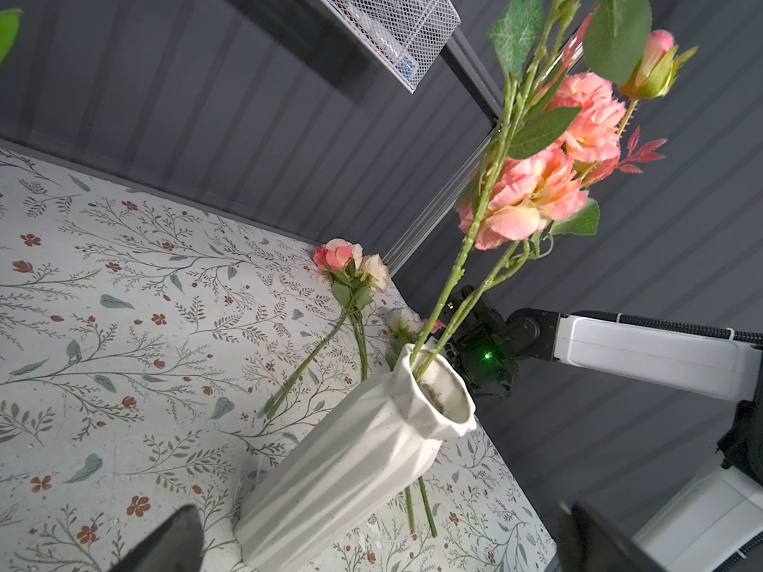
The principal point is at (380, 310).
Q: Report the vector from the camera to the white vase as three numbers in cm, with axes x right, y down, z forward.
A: (-0.6, 8.3, 25.2)
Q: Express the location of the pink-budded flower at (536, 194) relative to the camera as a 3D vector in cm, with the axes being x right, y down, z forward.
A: (9.4, -6.8, 22.4)
